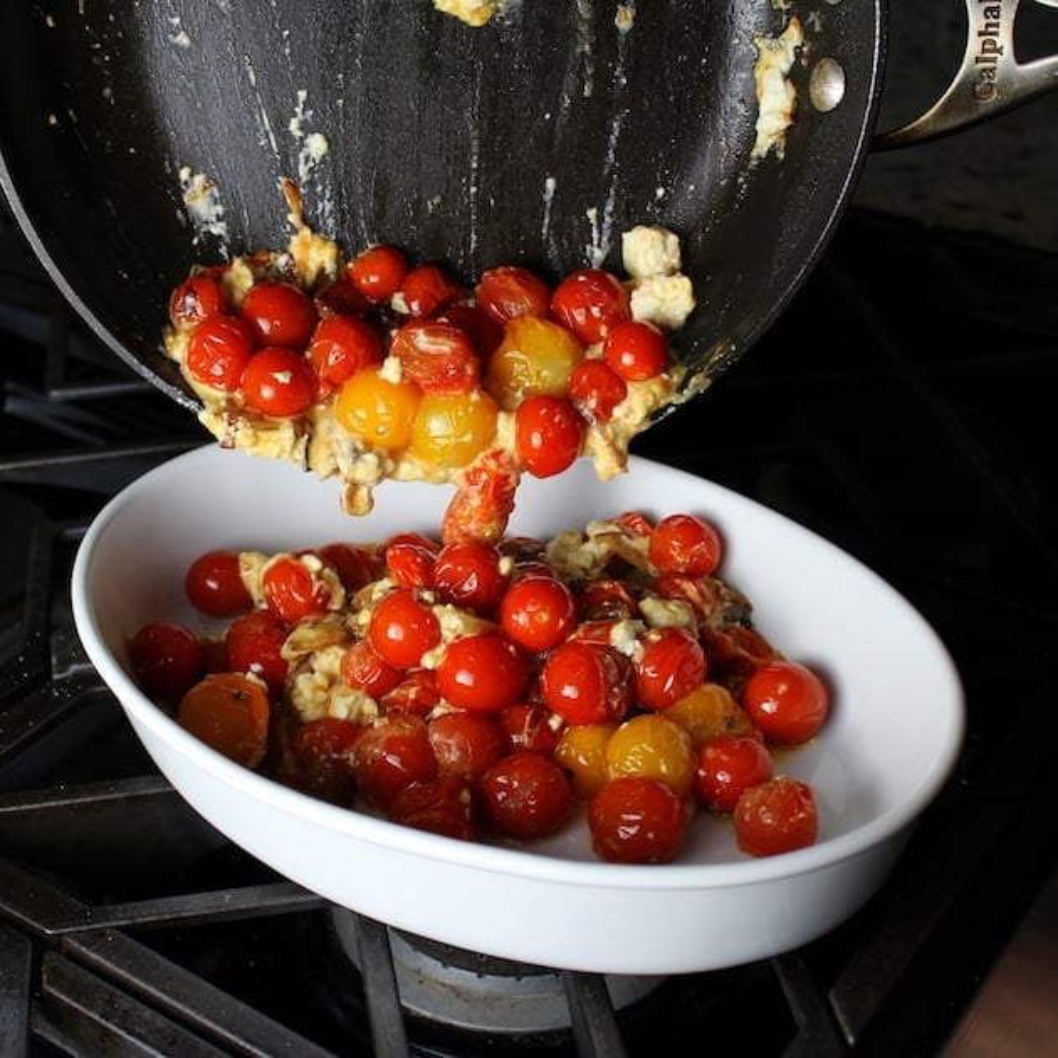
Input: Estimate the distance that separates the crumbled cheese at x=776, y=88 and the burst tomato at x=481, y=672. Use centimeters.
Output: 19.0cm
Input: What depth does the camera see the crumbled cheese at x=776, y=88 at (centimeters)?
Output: 65.0cm
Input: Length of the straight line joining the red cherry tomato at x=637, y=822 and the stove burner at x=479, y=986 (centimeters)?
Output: 6.2cm
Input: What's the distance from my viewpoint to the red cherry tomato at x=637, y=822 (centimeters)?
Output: 60.9cm
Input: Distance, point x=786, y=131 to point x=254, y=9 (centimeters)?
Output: 16.2cm
